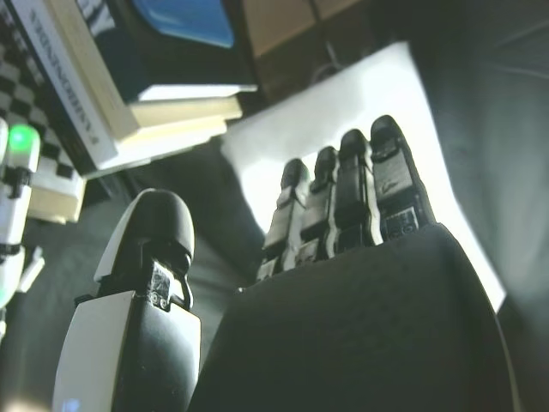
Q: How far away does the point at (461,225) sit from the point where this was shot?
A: I'd say 0.825 m.
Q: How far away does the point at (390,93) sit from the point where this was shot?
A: I'd say 0.745 m.
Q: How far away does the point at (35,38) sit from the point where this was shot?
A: I'd say 0.234 m.
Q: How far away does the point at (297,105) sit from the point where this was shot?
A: I'd say 0.851 m.
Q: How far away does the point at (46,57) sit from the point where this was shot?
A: I'd say 0.235 m.
